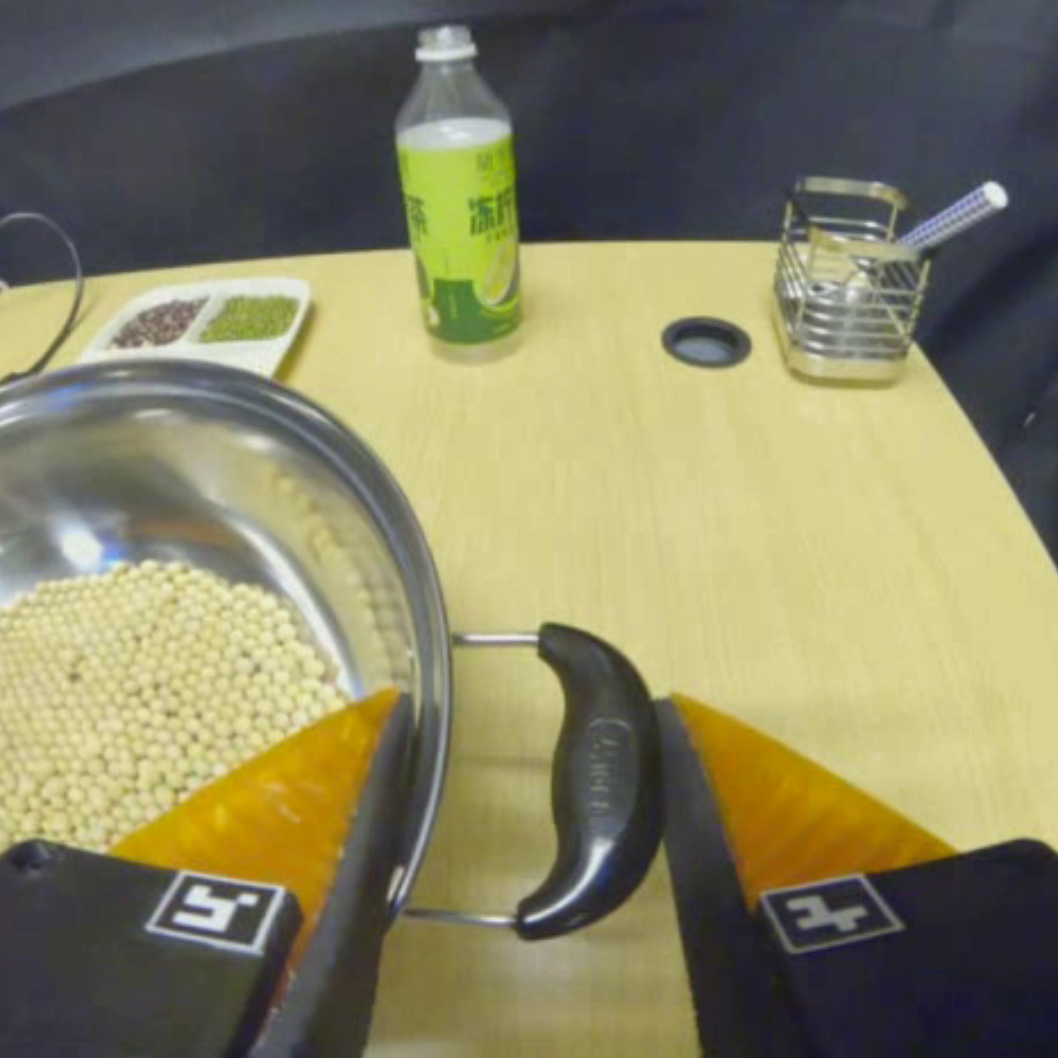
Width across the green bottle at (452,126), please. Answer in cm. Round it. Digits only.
6

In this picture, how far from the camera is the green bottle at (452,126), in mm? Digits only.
350

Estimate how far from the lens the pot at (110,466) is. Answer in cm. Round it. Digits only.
26

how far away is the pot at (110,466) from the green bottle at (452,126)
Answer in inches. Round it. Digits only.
10

